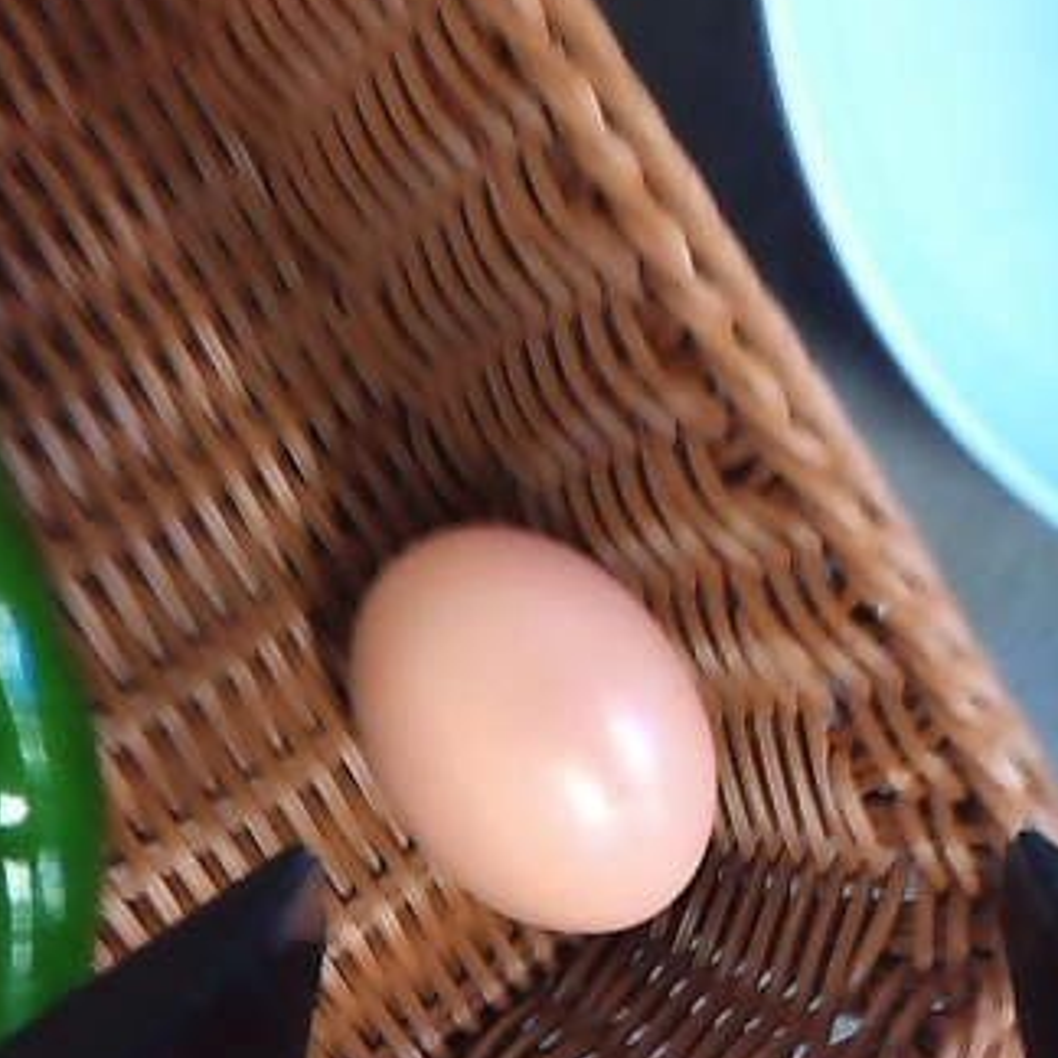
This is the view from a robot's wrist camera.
Question: I'd like to know the width of the pinkish-brown egg seen at (530,716).
Answer: About 59 mm.

Question: I want to know how far the pinkish-brown egg seen at (530,716) is from the camera.
Answer: About 193 mm.

